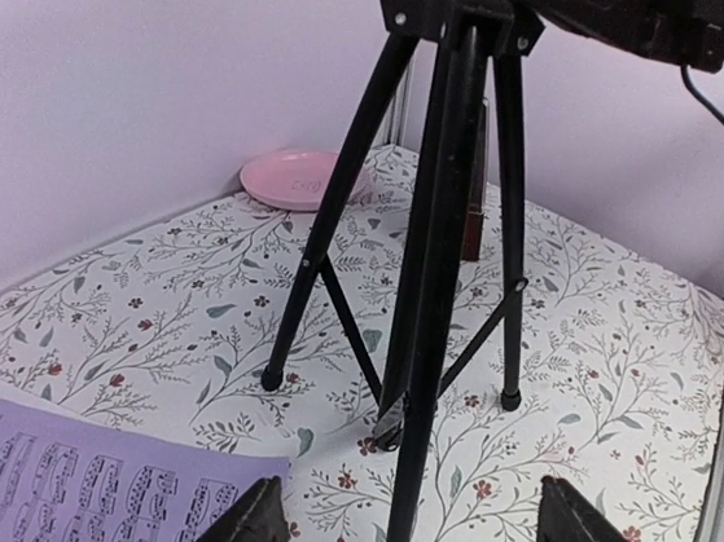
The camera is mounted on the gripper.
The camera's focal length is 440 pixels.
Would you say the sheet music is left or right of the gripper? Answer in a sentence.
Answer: I'm going with left.
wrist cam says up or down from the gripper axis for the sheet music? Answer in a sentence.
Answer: Camera frame says down.
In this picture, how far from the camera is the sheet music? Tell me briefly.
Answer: Somewhere near 24cm.
